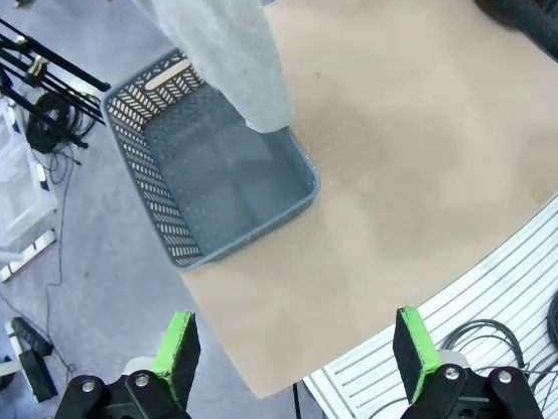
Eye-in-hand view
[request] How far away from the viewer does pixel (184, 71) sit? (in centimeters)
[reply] 55.0 cm.
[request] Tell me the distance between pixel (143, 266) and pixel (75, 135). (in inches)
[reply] 28.0 in.
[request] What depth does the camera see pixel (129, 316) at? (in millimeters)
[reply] 1505 mm.
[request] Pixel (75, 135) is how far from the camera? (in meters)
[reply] 1.531 m.
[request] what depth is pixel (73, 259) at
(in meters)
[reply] 1.571 m.
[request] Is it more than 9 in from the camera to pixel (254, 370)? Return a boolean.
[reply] True
